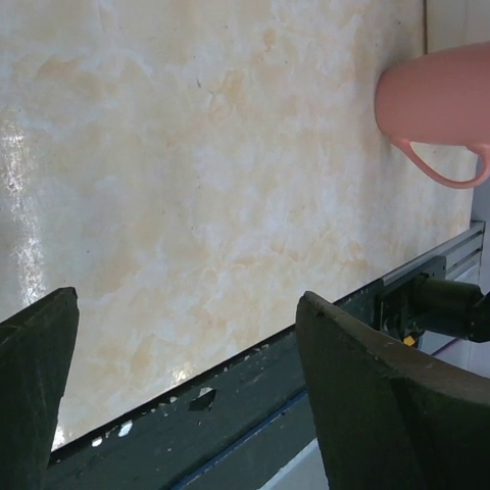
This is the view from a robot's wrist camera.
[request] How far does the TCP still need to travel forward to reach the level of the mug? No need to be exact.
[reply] It's 23 cm.
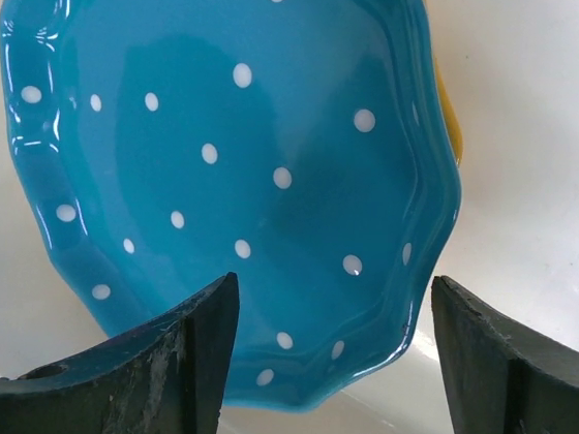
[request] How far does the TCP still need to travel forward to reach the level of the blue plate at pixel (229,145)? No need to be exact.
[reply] It's 5 cm.
